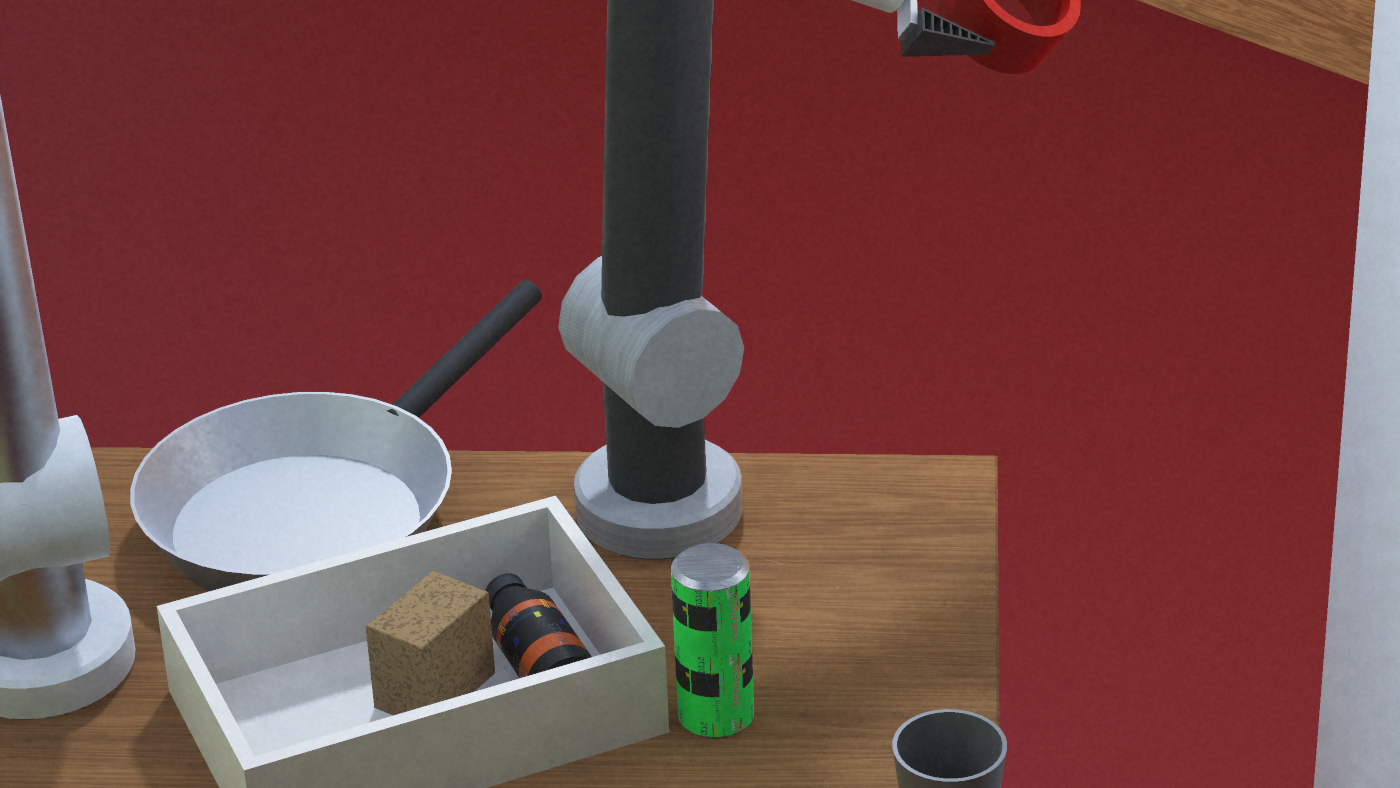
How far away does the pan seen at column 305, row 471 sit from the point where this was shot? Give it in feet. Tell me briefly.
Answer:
9.0 feet from the camera.
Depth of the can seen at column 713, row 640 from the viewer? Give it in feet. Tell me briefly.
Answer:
I'd estimate 7.9 feet.
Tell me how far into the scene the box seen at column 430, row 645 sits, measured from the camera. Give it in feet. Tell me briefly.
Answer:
About 8.0 feet from the camera.
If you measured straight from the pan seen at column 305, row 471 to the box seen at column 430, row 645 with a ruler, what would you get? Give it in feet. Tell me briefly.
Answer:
Around 1.1 feet.
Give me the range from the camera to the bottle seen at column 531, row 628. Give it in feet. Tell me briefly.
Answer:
Its depth is about 8.1 feet.
